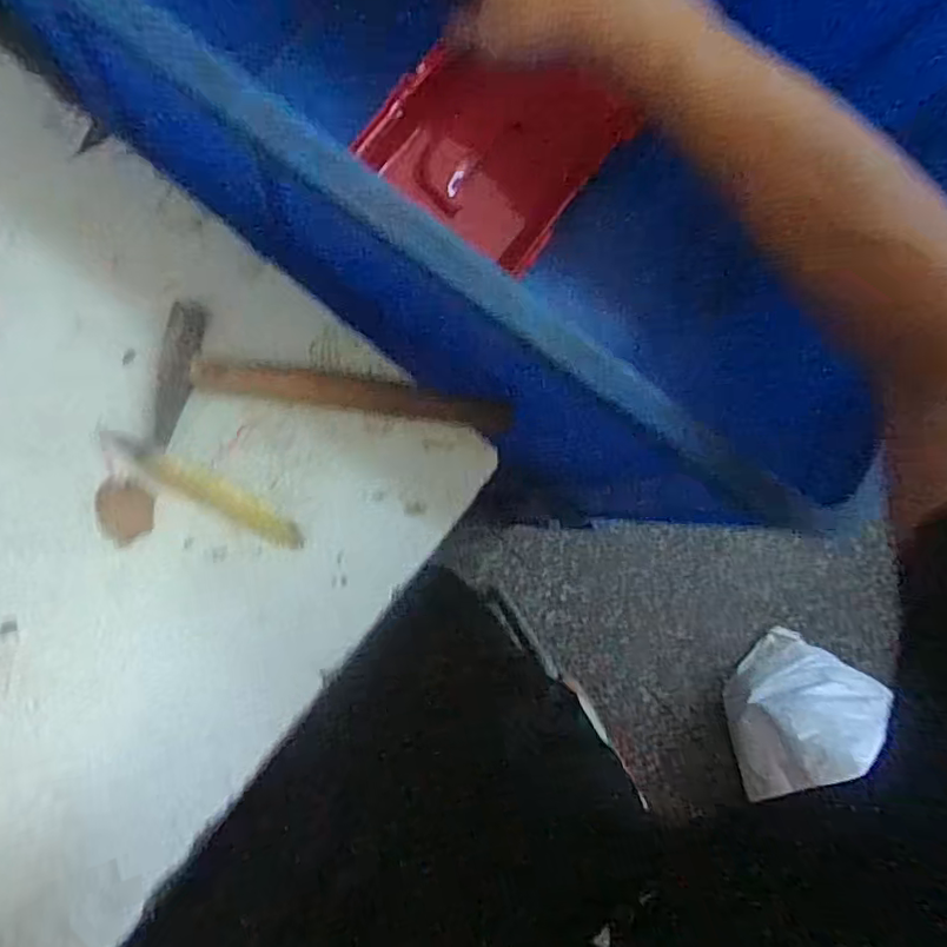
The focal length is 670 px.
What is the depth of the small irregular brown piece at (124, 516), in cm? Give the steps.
Edges: (124, 476), (124, 547)
Physical span parallel to the image plane: about 4.4 cm
Span in pixels = 547 - 476 = 71 px
Depth = focal length * physical span / span in pixels = 670 * 4.4 / 71 = 41.5 cm
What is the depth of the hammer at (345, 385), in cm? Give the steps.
Edges: (151, 419), (508, 410)
Physical span parallel to the image plane: about 23.7 cm
Span in pixels = sqrt((508 - 151)^2 + (419 - 410)^2) = 357 px
Depth = focal length * physical span / span in pixels = 670 * 23.7 / 357 = 44.5 cm
